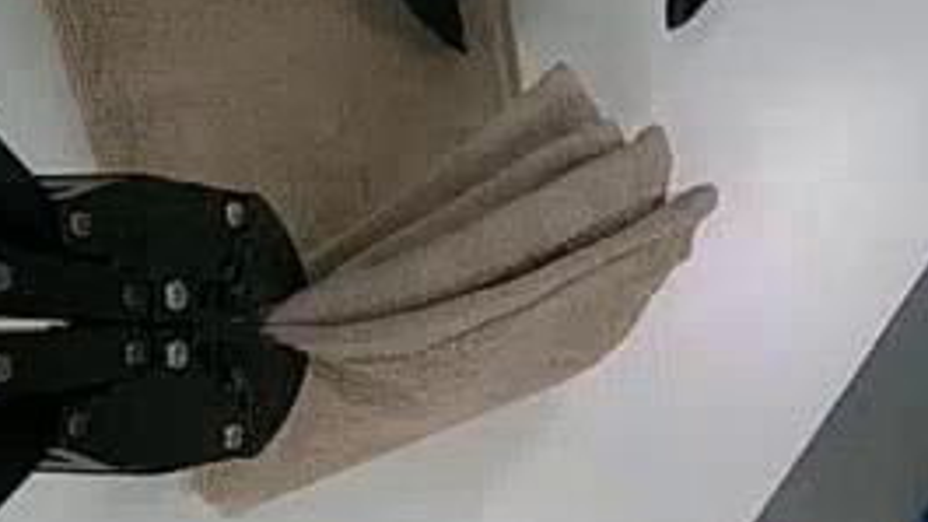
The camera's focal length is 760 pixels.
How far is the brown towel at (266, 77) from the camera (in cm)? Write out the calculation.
Physical size ≈ 17.2 cm
Edge pixels: (71, 77), (516, 77)
Size in the image = 516 − 71 = 445 px
Depth = focal length × physical size / size in the image = 760 × 17.2 / 445 = 29.4 cm
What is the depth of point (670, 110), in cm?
40.5
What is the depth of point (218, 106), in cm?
29.7
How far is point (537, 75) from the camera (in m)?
0.368
